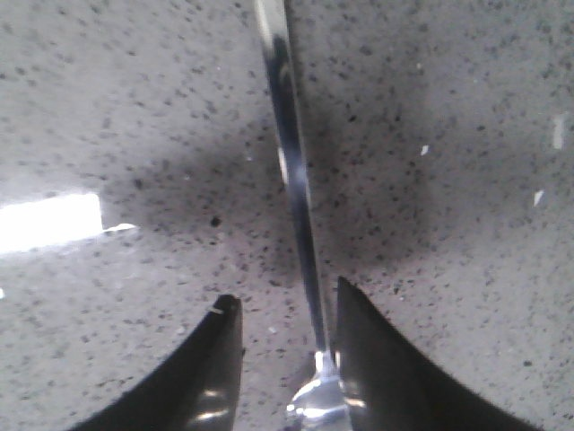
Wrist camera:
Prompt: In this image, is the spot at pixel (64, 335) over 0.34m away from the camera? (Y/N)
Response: N

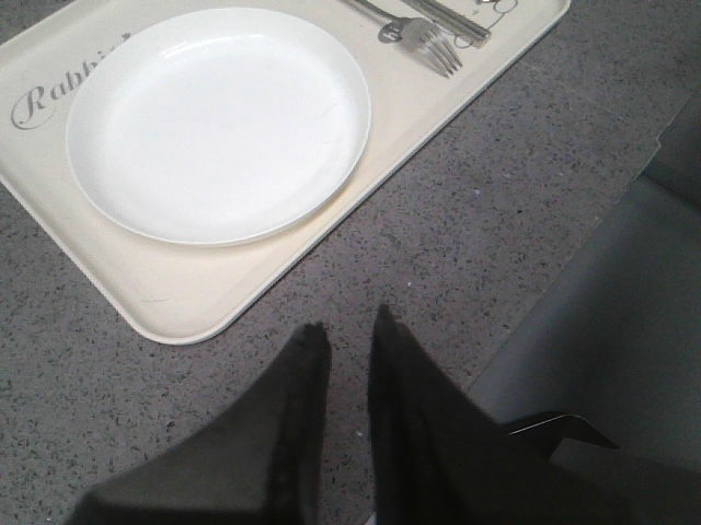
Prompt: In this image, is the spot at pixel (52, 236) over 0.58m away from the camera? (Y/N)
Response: N

